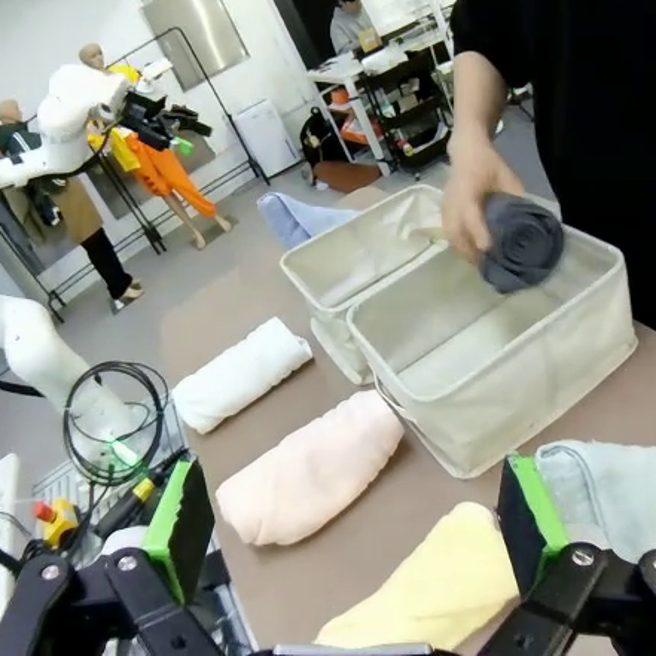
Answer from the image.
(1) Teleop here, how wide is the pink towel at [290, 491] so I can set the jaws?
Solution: 10.7 cm
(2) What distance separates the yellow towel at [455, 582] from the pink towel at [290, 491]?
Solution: 22.3 cm
